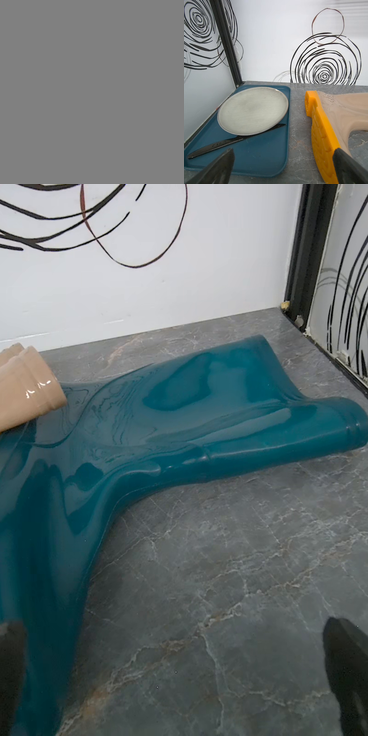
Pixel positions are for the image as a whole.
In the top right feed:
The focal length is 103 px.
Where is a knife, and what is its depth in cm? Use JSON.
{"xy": [217, 145], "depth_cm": 23.0}
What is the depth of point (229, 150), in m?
0.087
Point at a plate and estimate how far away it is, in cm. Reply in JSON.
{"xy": [252, 109], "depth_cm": 30.8}
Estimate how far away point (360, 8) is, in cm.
36.4
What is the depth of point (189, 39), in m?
0.306
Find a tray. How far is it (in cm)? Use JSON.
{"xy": [265, 151], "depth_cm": 22.4}
